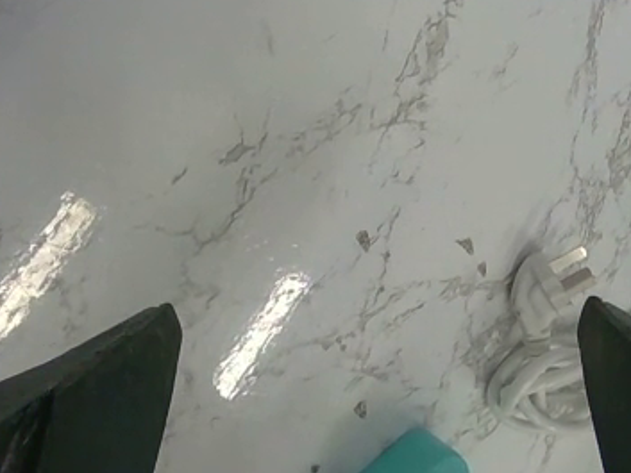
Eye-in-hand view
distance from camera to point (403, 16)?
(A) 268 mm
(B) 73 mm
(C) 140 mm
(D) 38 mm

A

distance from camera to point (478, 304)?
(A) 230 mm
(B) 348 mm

B

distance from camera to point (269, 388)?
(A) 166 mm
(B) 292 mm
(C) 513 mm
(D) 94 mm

B

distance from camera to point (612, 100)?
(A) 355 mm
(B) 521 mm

A

